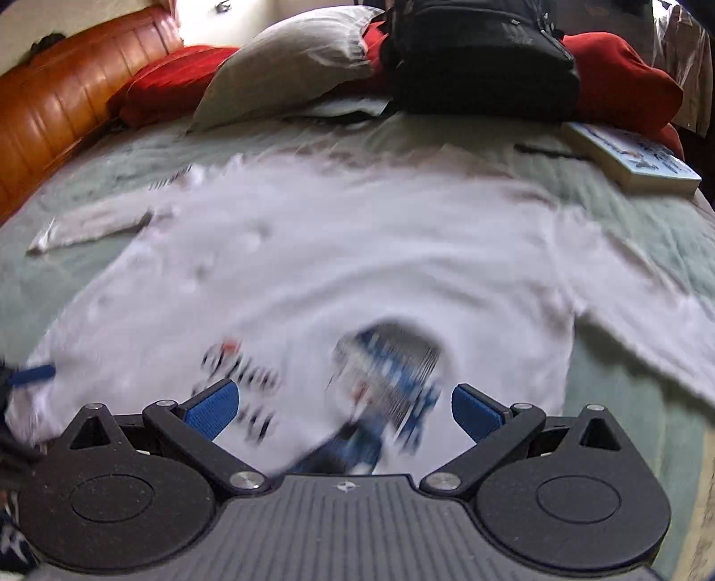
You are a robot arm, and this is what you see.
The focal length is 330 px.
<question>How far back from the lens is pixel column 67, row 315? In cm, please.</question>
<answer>26.9 centimetres</answer>
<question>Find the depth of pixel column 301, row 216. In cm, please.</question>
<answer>31.3 centimetres</answer>
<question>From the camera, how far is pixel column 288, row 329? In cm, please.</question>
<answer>22.5 centimetres</answer>
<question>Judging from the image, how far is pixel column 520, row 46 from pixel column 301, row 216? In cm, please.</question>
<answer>41.1 centimetres</answer>
